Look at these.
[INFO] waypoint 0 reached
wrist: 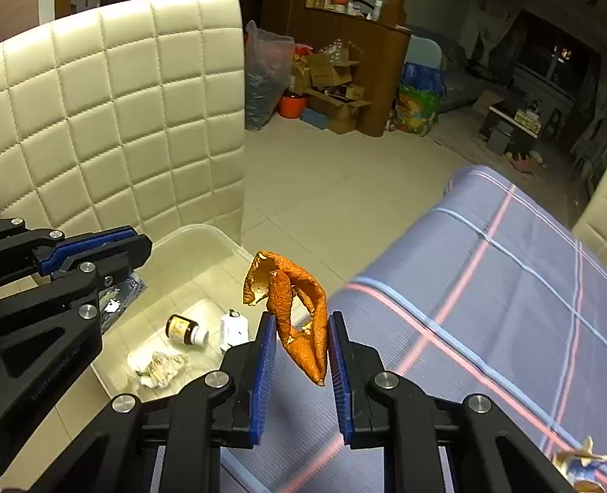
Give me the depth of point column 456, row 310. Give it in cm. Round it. Point column 456, row 310 sits about 24 centimetres away.
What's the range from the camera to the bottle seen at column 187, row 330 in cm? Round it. Roughly 46 centimetres from the viewpoint.
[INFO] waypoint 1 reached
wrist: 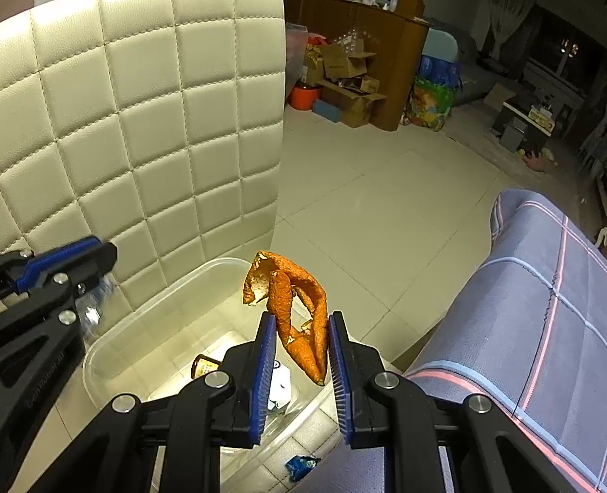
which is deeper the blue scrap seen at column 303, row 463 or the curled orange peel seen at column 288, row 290 The blue scrap sits farther back.
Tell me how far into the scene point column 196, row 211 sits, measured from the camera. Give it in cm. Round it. The camera is 35 centimetres from point column 196, row 211.
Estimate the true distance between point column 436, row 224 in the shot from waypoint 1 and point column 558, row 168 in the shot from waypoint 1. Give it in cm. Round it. Estimated: 263 centimetres.
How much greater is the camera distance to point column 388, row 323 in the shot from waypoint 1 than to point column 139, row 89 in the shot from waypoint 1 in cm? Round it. Close to 85 centimetres.
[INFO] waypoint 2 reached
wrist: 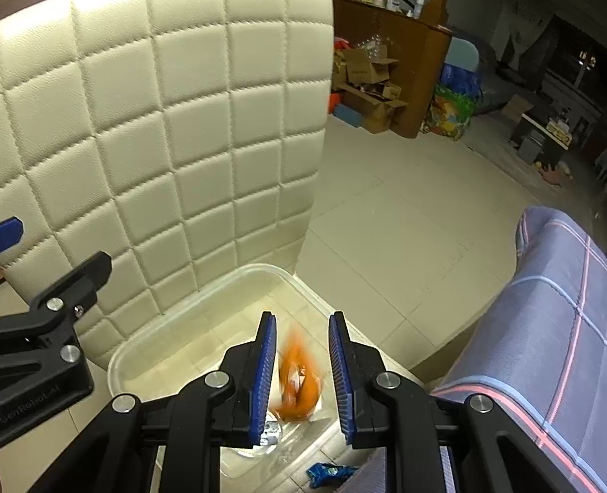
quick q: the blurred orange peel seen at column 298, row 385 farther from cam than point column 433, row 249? no
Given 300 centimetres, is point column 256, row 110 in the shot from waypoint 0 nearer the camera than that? yes
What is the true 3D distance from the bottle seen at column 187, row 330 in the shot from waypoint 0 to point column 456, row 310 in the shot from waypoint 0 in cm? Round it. About 40 centimetres, straight-line.
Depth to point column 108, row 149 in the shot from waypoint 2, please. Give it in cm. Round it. The camera is 20 centimetres from point column 108, row 149 in the shot from waypoint 2.
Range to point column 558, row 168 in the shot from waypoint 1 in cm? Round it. Maybe 254 centimetres.
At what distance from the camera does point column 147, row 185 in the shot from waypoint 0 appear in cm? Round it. It's 39 centimetres away.
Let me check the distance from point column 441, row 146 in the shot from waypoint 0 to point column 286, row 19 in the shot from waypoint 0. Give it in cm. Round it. It's about 166 centimetres.
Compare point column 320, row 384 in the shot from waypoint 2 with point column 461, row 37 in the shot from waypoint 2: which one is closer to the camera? Point column 320, row 384 in the shot from waypoint 2 sits closer.
